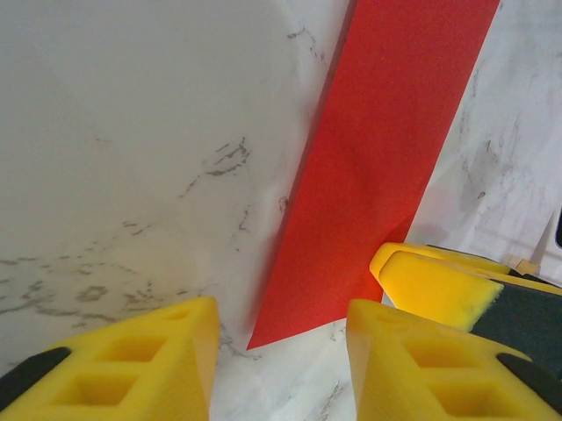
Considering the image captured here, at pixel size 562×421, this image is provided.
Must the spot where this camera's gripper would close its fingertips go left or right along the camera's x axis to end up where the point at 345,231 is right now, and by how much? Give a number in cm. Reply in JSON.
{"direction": "right", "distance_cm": 2.5}

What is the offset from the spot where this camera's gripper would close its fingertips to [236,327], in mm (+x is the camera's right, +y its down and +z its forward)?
(-15, 9, 18)

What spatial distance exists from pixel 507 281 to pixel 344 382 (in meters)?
0.112

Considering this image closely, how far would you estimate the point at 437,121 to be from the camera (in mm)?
158

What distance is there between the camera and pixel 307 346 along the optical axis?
0.150 m

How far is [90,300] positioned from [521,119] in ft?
0.971

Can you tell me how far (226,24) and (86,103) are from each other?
3.4 cm

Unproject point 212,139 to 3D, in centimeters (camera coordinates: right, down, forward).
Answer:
(-1.6, -1.7, 8.3)

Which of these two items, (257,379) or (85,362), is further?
(257,379)

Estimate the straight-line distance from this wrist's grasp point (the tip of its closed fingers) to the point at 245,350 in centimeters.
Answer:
3.5

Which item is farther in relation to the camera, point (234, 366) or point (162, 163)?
point (234, 366)

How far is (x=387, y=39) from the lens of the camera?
11.4cm

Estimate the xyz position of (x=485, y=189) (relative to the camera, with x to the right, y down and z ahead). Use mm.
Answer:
(151, -15, 250)

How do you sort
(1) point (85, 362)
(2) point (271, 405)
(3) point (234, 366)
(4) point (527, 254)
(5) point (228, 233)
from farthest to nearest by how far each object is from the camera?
(4) point (527, 254) > (2) point (271, 405) > (3) point (234, 366) > (5) point (228, 233) > (1) point (85, 362)

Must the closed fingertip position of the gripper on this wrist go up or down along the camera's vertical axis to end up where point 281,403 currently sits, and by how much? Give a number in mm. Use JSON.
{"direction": "down", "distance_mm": 57}

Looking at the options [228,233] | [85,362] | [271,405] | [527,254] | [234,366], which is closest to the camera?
[85,362]

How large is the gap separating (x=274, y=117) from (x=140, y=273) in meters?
0.053

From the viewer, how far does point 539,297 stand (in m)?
0.110

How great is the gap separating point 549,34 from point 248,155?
254 millimetres

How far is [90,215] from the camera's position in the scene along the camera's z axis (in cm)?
7.0

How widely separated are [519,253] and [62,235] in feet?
1.784

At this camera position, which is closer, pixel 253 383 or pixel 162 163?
pixel 162 163

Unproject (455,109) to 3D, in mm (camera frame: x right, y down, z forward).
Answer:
(86, -49, 167)

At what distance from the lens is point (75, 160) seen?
0.065 meters

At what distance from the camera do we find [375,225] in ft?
0.495

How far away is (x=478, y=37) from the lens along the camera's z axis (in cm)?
15.8

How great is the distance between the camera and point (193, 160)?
0.267ft
